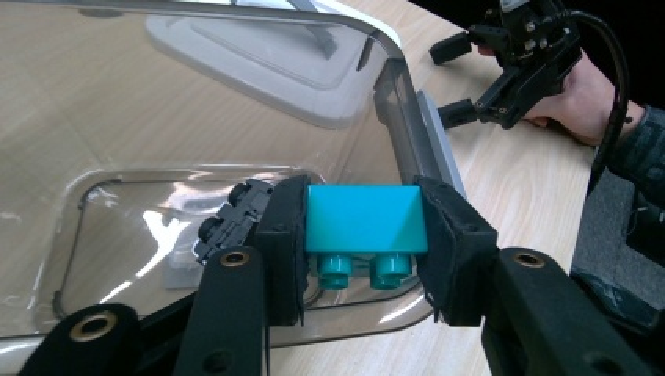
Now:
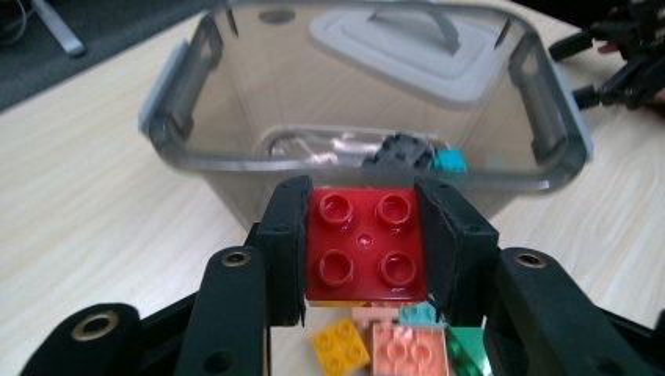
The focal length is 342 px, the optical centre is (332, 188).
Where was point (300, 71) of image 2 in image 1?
[103, 98]
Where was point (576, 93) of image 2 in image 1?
[453, 108]
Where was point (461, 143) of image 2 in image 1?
[337, 176]
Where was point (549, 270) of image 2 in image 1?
on the gripper
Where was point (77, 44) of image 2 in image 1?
out of view
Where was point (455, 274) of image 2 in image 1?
on the gripper
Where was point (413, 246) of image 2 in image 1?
moved
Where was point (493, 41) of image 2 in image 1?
[356, 61]
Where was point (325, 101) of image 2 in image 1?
[155, 132]
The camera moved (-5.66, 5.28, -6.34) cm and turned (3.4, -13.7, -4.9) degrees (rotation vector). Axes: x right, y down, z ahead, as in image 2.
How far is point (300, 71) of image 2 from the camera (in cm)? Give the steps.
In image 1: (103, 98)
Lens distortion: small
With the camera's turn undone = (103, 98) rotated by (-3.4, 13.7, 4.9) degrees = (215, 115)
Shift in x = 215 - 300 = -85 px
Pixels from centre = 215 - 332 = -117 px
Depth = (focal length * move right - pixels from centre * move ahead) / shift = (342 * (-5.66) - (-117) * (-6.34)) / (-85) = (-1935.72 - 741.78) / (-85) = -2677.5 / (-85) = 31.5 cm
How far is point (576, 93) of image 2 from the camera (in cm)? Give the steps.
In image 1: (453, 108)
Lens distortion: small
With the camera's turn undone = (453, 108) rotated by (-3.4, 13.7, 4.9) degrees = (560, 136)
Shift in y = 136 - 93 = 43 px
Pixels from centre = 136 - 188 = -52 px
Depth = (focal length * move down - pixels from centre * move ahead) / shift = (342 * 5.28 - (-52) * (-6.34)) / 43 = (1805.76 - 329.68) / 43 = 1476.08 / 43 = 34.3 cm
